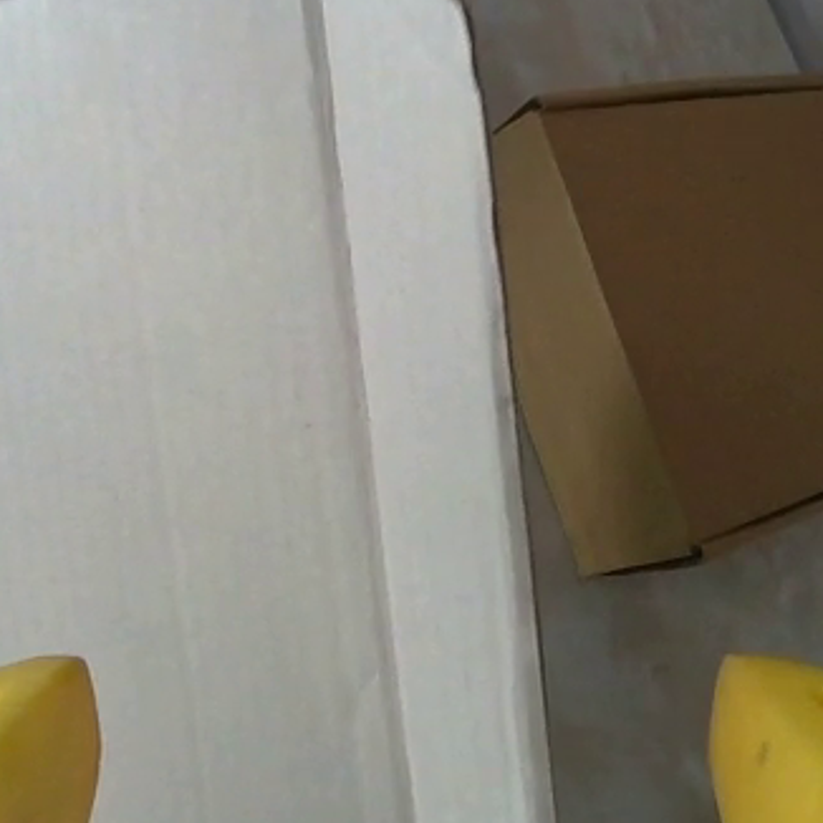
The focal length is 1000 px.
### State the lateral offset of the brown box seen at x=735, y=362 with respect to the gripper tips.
108 millimeters right

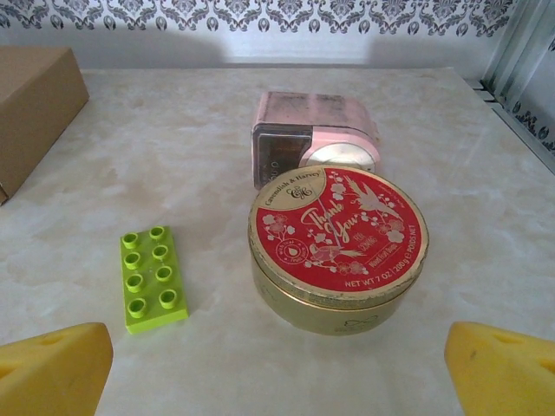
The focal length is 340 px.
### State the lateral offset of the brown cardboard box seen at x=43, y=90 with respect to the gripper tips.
194 millimeters left

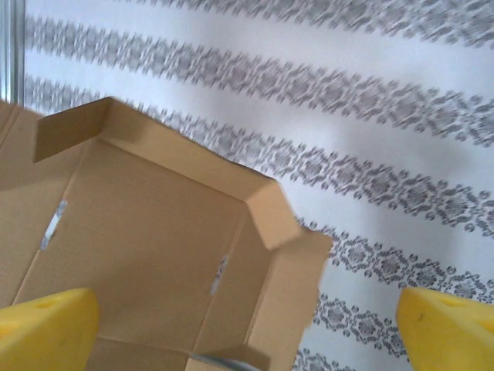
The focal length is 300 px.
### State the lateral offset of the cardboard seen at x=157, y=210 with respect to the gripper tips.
79 millimeters left

